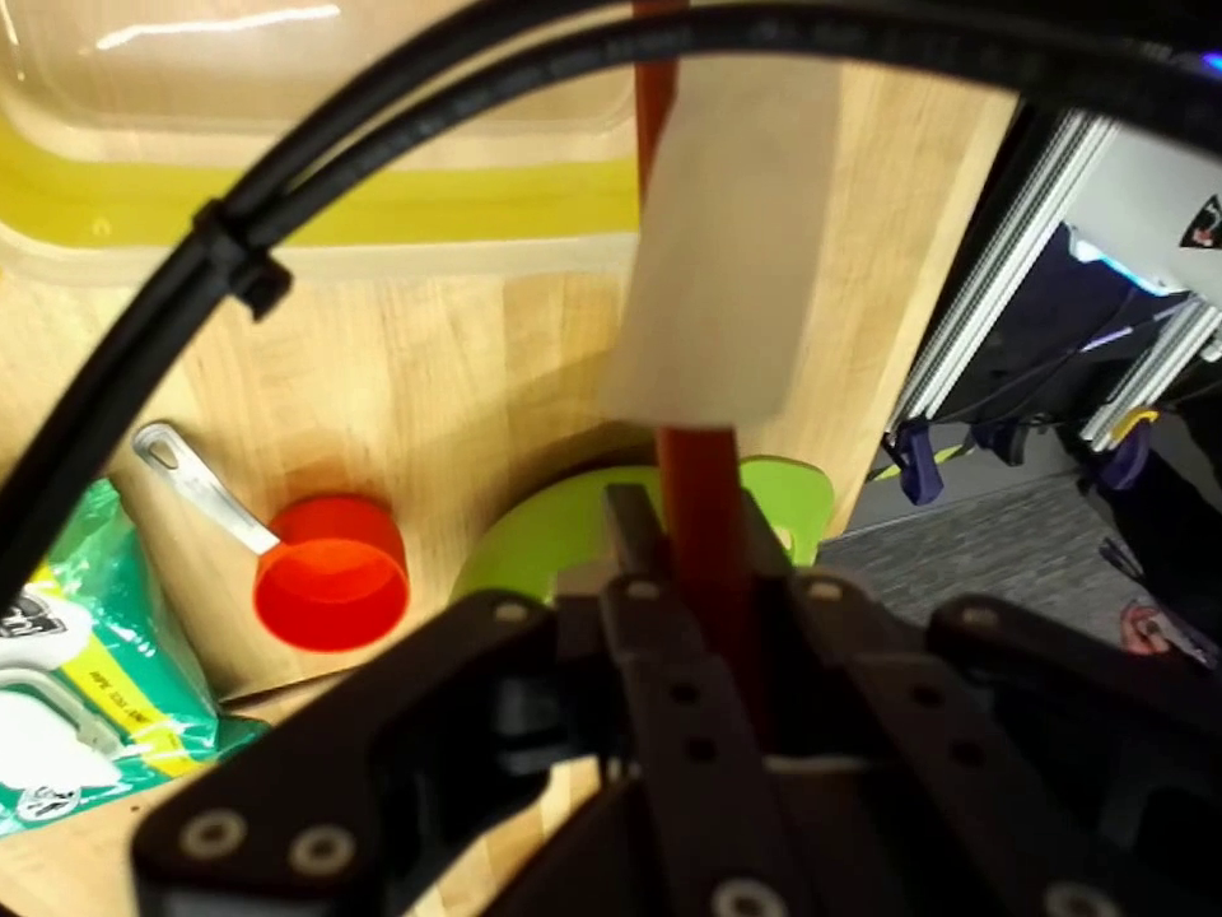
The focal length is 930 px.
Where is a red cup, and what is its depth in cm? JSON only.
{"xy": [332, 577], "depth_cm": 46.3}
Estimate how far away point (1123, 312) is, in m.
0.82
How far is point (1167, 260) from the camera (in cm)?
64.2
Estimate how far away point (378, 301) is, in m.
0.38
